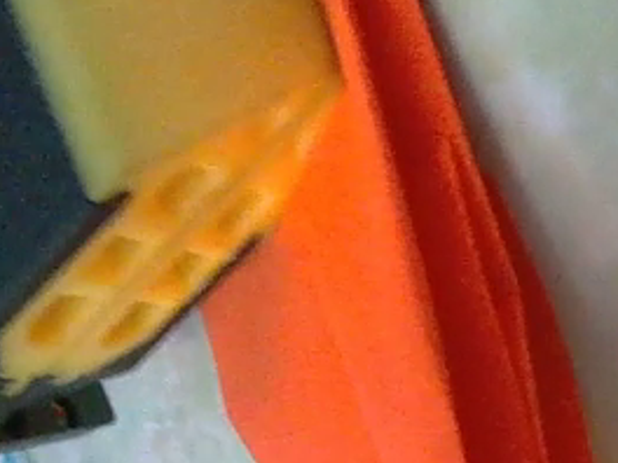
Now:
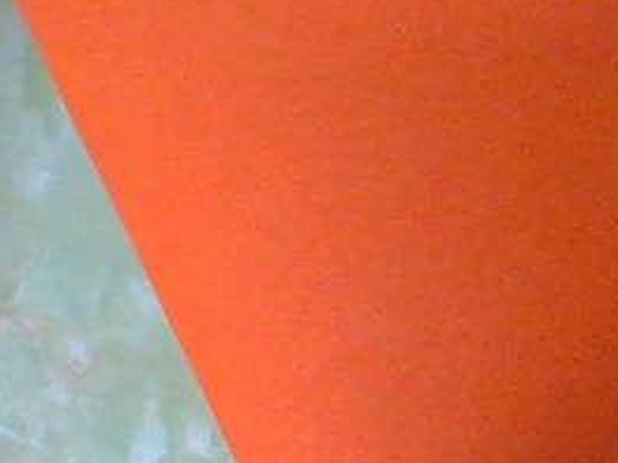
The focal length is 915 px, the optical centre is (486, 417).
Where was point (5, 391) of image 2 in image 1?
[146, 394]
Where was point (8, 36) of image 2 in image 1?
hidden
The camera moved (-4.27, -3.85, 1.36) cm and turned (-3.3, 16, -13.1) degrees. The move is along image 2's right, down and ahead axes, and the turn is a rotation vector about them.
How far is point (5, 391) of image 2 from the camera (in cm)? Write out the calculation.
Same point in image 1: (146, 394)
Lens distortion: small
With the camera's turn undone = (146, 394) rotated by (3.3, -16, 13.1) degrees = (-165, 211)
Shift in y = 211 - 391 = -180 px
Pixels from centre = 211 - 417 = -206 px
Depth = (focal length × move down - pixels from centre × move ahead) / shift = (915 × (-3.85) - (-206) × 1.36) / (-180) = (-3522.75 - (-280.16)) / (-180) = -3242.59 / (-180) = 18.0 cm
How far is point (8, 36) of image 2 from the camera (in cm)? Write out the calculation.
Same point in image 1: hidden, so can't triangulate
Depth by eye ≈ 15.7 cm
